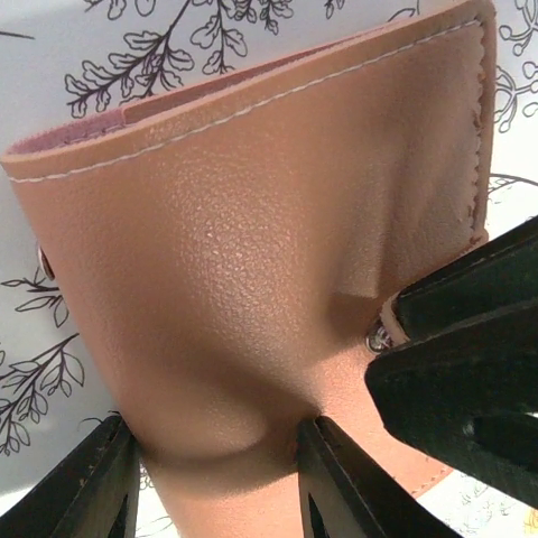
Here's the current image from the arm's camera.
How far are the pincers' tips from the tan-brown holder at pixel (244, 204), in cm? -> I estimate 5.1 centimeters.
